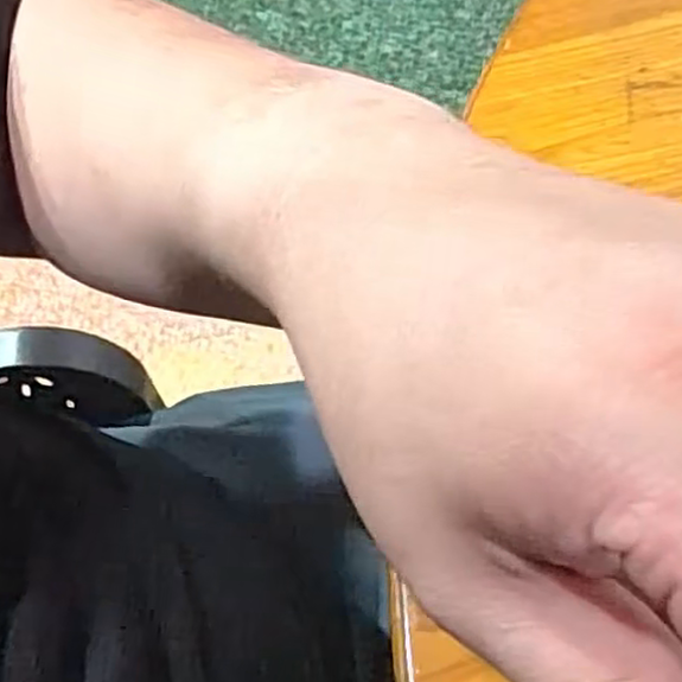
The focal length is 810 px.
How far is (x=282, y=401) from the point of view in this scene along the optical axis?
1.749 ft

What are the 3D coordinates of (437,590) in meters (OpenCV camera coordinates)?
(0.016, 0.041, 0.128)

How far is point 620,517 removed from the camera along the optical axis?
0.092 metres

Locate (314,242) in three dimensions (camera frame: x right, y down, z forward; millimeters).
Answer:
(-4, -17, 152)

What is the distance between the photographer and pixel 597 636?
11.8cm

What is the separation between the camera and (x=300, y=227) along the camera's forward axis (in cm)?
15.6

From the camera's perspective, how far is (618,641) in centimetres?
11.7

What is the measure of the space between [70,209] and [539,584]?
0.213 m

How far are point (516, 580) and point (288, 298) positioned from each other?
0.067 meters

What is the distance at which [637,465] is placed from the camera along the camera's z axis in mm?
90

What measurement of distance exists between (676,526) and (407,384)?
0.148 ft

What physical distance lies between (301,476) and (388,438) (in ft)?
1.145

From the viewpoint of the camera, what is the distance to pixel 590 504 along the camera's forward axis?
95 mm

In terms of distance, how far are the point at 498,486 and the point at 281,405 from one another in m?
0.429

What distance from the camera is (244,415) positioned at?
1.687ft

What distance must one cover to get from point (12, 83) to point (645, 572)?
0.886 feet

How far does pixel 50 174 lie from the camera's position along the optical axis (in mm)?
285

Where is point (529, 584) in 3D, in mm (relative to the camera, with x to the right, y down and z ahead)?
(29, 38, 120)
